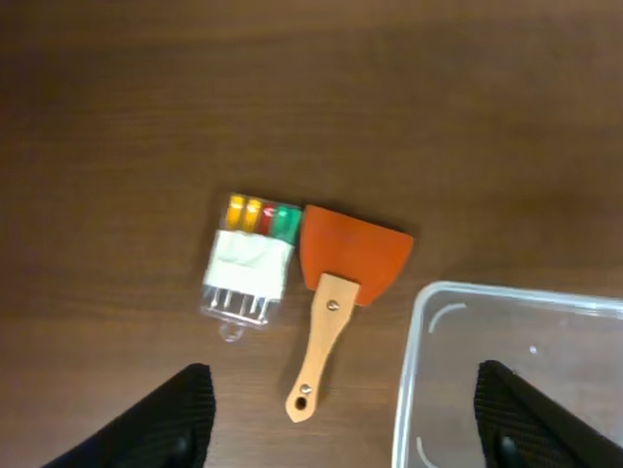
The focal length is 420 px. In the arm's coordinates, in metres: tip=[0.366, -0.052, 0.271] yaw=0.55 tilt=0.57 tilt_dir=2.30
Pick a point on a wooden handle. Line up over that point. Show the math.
Wooden handle: pixel (334, 303)
Where the gripper would land: (381, 307)
Offset right in the image ≈ -0.041 m
Offset up in the image ≈ 0.003 m
Image right, in the arm's axes = (cos(yaw), sin(yaw)) = (cos(0.55), sin(0.55)) = (0.853, 0.523)
Image up, in the arm's axes = (-sin(yaw), cos(yaw)) = (-0.523, 0.853)
Move = offset right * image right + offset up * image up = -0.041 * (0.853, 0.523) + 0.003 * (-0.523, 0.853) = (-0.037, -0.019) m
Target = tip + move = (0.366, -0.052) + (-0.037, -0.019) = (0.329, -0.071) m
Distance to move = sqrt((-0.037)^2 + (-0.019)^2) = 0.042 m
Lined up before moving (within 0.02 m)? 0.042 >= 0.02, so no
